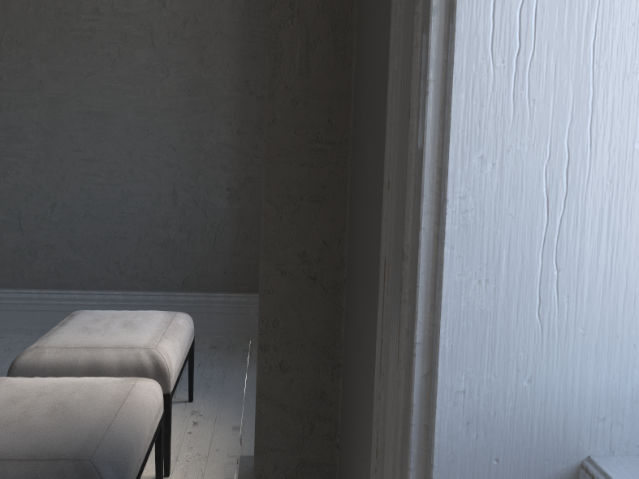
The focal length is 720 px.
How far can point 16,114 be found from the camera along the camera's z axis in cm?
450

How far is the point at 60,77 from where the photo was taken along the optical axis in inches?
177

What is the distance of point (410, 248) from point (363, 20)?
2.73 feet

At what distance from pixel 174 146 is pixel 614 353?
4.08 metres

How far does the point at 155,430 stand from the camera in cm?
233

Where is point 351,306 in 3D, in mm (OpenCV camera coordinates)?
(69, 144, 1555)

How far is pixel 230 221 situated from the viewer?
4.67 metres

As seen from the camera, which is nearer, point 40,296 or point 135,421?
point 135,421

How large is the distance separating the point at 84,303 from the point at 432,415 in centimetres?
420

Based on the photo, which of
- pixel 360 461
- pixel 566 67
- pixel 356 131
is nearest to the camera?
pixel 566 67

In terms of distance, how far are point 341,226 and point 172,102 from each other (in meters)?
3.18

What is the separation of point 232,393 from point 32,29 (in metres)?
2.57

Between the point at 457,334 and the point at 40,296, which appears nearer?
the point at 457,334

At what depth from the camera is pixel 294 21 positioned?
1.58 m

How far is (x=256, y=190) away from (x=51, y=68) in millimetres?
1457

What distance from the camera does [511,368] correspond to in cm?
76

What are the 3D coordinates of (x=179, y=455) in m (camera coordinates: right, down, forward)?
(-0.56, 0.85, 2.92)

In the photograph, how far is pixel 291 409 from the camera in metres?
1.69

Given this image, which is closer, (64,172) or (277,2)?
(277,2)

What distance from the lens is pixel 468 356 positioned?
2.46ft

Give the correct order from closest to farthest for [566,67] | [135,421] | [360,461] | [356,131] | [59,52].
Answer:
[566,67] → [360,461] → [356,131] → [135,421] → [59,52]

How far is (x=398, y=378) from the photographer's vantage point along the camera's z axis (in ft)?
2.64

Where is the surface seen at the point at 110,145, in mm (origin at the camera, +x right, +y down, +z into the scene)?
(-1312, -590, 4559)
